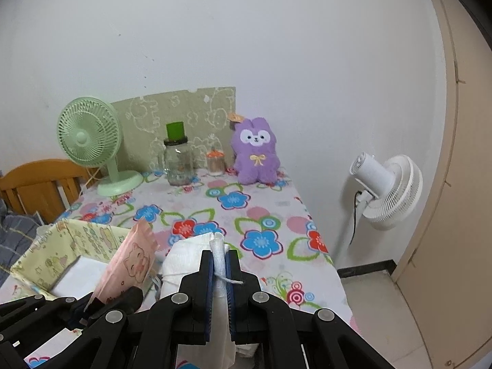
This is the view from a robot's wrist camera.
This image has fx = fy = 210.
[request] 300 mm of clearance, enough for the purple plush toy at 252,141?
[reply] Yes.
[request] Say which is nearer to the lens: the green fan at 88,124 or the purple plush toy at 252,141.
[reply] The green fan, I think.
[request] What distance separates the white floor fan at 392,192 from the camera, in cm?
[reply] 50.6 cm, roughly.
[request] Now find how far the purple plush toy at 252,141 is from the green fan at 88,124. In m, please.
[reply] Roughly 0.471 m in a straight line.
